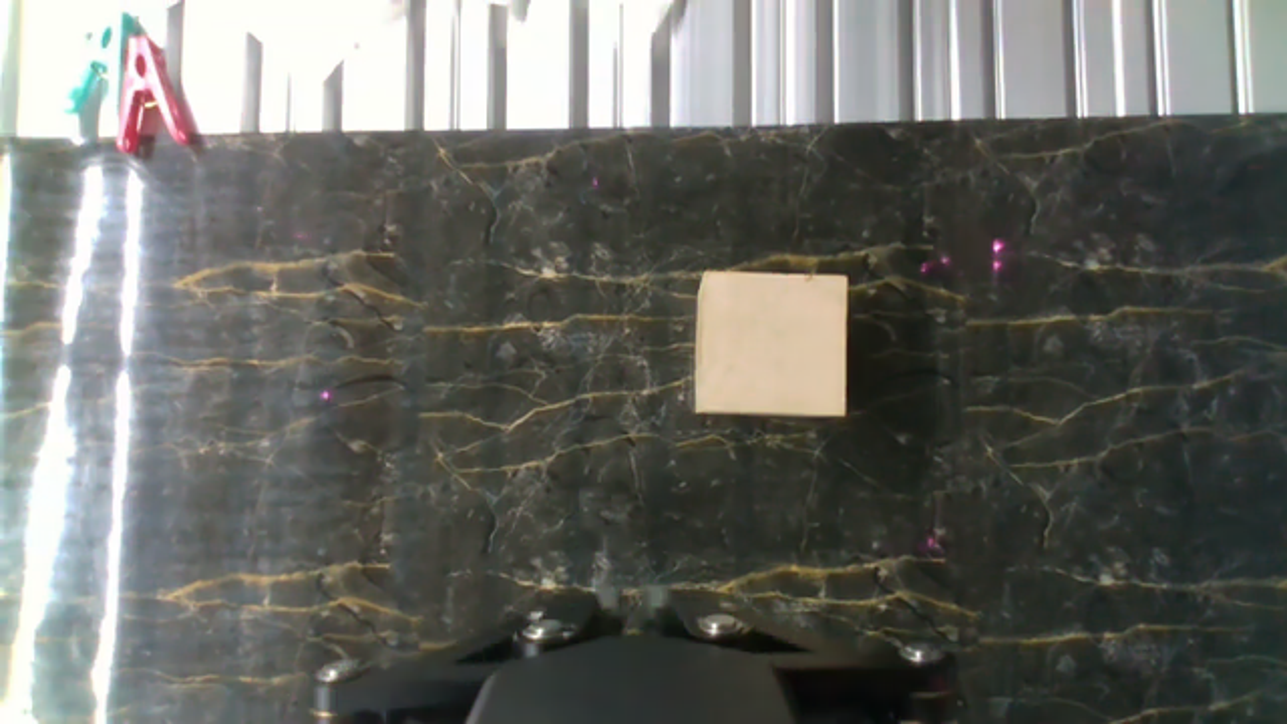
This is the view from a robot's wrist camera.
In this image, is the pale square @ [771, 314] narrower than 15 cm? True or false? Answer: True.
